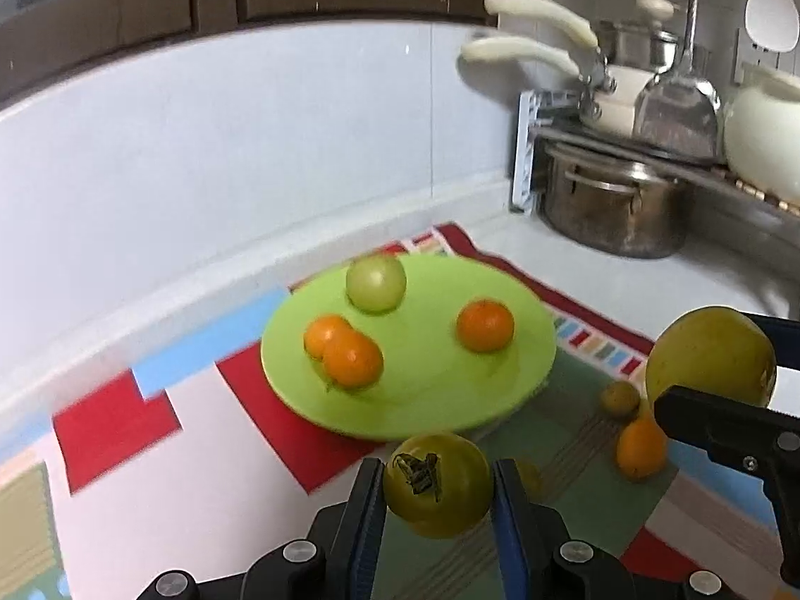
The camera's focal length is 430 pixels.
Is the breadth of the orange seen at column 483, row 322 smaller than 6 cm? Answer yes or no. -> yes
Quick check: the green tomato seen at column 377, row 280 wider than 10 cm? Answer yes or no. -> no
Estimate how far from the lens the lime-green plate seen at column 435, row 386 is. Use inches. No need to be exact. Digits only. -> 12
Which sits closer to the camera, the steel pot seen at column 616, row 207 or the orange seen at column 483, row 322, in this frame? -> orange
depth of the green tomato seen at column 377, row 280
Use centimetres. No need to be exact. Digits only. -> 34
